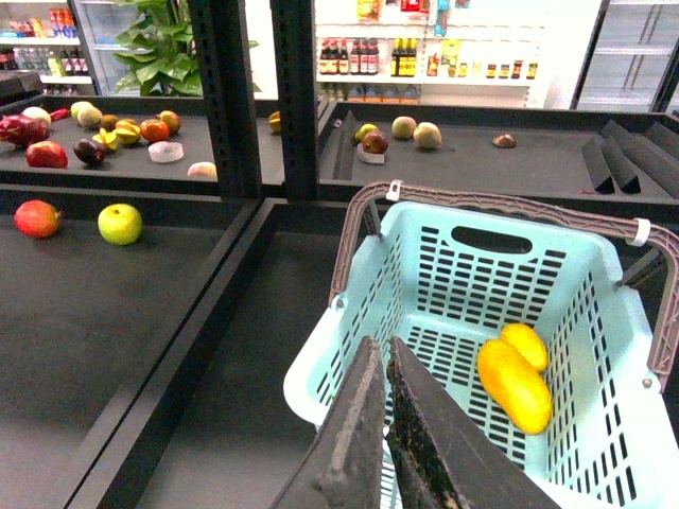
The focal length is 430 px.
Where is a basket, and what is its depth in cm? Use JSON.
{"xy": [447, 275], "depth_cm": 62.5}
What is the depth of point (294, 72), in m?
0.774
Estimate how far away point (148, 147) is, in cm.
138.5
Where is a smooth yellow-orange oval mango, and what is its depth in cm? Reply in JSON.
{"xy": [507, 375], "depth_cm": 52.7}
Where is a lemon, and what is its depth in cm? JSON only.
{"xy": [517, 334], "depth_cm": 58.5}
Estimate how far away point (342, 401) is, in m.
0.076
